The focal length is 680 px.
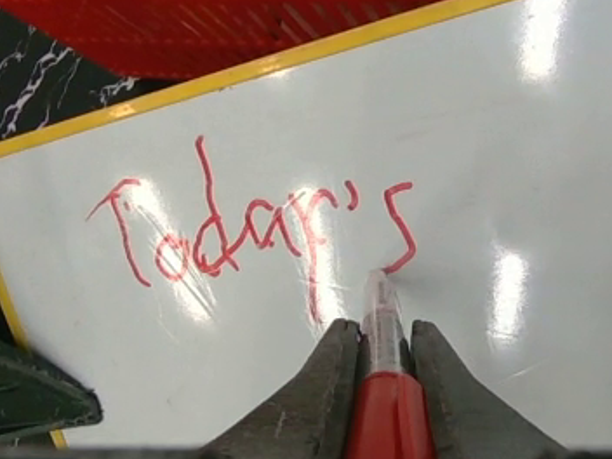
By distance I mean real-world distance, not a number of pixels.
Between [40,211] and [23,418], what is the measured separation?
9.2cm

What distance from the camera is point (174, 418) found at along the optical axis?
29.4 cm

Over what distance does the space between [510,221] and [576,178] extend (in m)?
0.03

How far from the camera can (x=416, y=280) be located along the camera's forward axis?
9.16 inches

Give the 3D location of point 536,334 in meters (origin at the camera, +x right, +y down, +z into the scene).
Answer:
(0.076, 0.035, 0.218)

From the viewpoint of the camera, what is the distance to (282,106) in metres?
0.24

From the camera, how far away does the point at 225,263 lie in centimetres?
26.6

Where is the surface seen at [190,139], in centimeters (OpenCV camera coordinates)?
(-4.2, -3.3, 25.9)

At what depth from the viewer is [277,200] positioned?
9.80 inches

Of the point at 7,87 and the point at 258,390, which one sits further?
the point at 7,87

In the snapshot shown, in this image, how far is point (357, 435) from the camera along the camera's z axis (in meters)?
0.09

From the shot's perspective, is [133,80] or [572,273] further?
[133,80]

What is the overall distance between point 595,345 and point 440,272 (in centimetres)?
5.6

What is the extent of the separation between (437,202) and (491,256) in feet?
0.08

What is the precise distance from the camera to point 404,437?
88mm

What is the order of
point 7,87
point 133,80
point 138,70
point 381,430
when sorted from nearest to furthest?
point 381,430 → point 138,70 → point 133,80 → point 7,87

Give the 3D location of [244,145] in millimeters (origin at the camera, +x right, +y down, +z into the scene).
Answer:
(-21, -30, 249)

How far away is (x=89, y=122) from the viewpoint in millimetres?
279

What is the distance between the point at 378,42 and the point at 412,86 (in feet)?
0.06

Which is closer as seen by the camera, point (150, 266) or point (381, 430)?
point (381, 430)

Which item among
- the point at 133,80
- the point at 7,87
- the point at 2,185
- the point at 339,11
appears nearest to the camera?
the point at 2,185

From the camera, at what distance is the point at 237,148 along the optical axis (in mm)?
251

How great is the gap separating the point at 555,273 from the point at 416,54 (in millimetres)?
82
